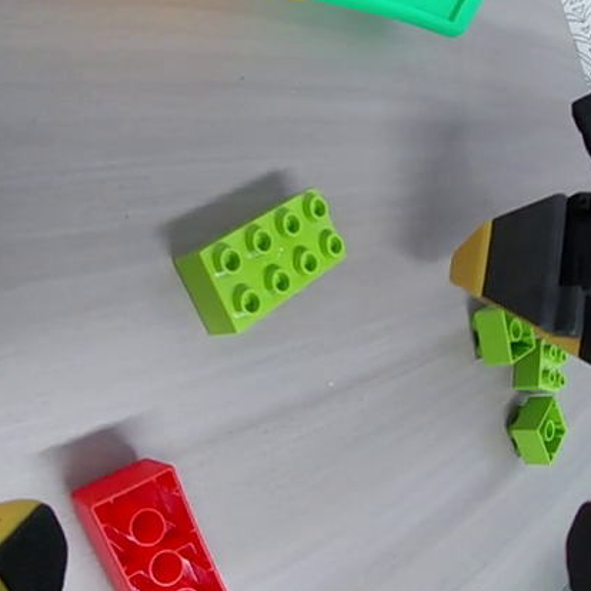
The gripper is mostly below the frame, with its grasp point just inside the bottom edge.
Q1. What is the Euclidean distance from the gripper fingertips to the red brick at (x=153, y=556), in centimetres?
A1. 10.3 cm

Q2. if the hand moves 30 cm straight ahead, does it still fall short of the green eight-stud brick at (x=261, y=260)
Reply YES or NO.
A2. NO

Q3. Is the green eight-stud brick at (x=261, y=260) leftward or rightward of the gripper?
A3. left

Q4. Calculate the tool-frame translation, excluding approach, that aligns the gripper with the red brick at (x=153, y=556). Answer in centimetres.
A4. left: 4.7 cm; down: 7.6 cm

